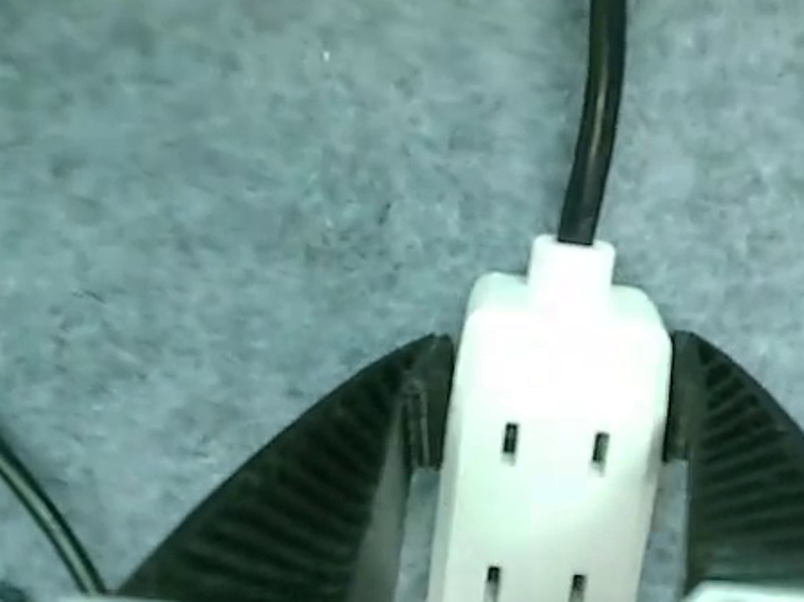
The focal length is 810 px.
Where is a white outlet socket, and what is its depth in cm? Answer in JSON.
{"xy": [548, 501], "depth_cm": 10.8}
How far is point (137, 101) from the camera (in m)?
0.11
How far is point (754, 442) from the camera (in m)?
0.10
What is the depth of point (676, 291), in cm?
11.4
